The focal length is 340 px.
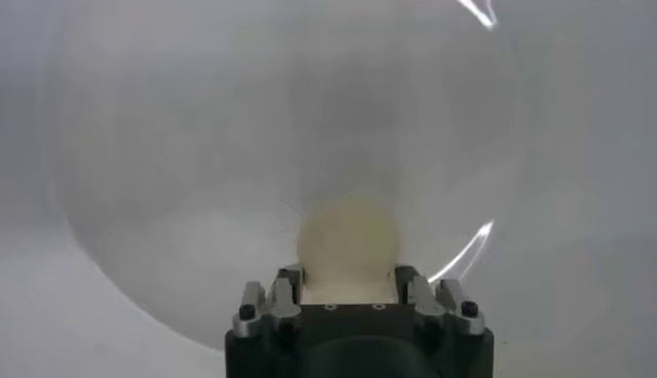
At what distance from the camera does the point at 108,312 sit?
22.0 centimetres

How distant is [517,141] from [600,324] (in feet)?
0.582

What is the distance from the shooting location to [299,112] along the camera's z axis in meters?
0.223

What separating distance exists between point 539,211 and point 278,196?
20.1cm

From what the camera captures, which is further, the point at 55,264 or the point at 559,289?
the point at 559,289

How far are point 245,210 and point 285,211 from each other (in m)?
0.027

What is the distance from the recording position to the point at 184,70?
20.7 centimetres

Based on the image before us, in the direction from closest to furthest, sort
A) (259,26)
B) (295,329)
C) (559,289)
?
(295,329)
(259,26)
(559,289)

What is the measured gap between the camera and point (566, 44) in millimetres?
244

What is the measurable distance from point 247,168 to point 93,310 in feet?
0.447

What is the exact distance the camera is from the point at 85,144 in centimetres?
20.3

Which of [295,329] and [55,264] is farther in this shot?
[55,264]

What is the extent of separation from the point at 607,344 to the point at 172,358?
35.2 centimetres

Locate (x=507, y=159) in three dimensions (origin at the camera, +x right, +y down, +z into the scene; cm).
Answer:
(13.2, -2.7, 25.1)

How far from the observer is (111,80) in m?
0.201

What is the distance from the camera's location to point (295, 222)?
0.788 ft

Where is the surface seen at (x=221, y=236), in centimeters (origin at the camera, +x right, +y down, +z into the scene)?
(-7.6, 2.9, 23.4)

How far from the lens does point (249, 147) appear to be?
0.223 m

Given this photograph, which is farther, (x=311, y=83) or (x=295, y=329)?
(x=311, y=83)

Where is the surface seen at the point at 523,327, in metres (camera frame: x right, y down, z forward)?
(0.153, 0.105, 0.267)

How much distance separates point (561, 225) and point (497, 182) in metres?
0.069

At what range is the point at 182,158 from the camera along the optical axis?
216 mm

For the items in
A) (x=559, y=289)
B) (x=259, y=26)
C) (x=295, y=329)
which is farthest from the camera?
(x=559, y=289)
